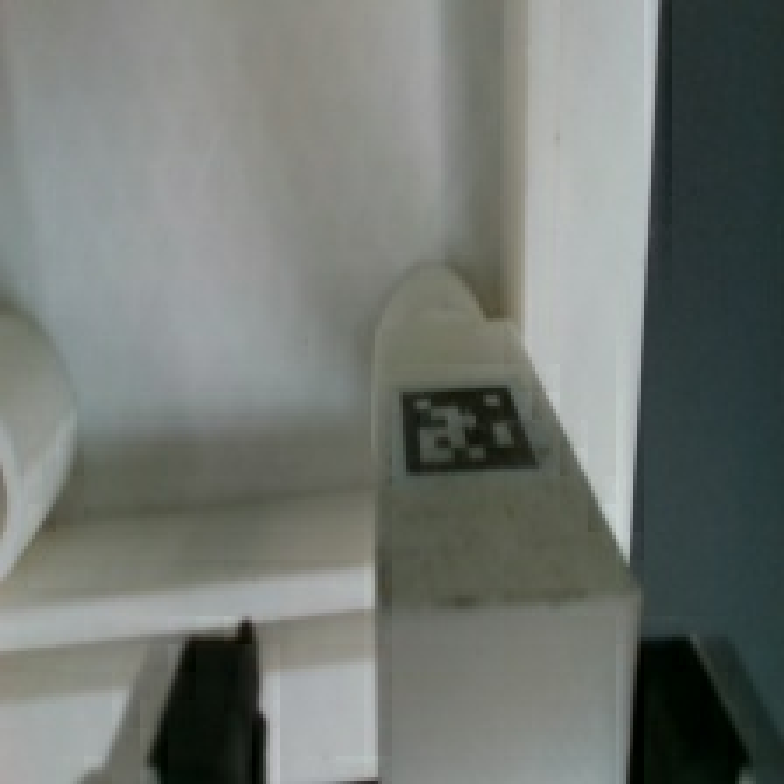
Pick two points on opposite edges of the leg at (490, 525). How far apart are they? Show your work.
Actual size ~ 3.2 cm
Opposite edges: (377, 527), (608, 523)
Size in pixels = sqrt((608 - 377)**2 + (527 - 523)**2) = 231 px
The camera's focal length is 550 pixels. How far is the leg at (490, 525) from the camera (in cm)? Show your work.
Depth = focal length * actual size / size in pixels = 550 * 3.2 / 231 = 7.6 cm
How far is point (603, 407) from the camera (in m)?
0.131
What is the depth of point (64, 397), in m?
0.150
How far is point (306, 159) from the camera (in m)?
0.144
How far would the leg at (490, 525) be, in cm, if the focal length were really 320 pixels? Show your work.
Depth = focal length * actual size / size in pixels = 320 * 3.2 / 231 = 4.4 cm
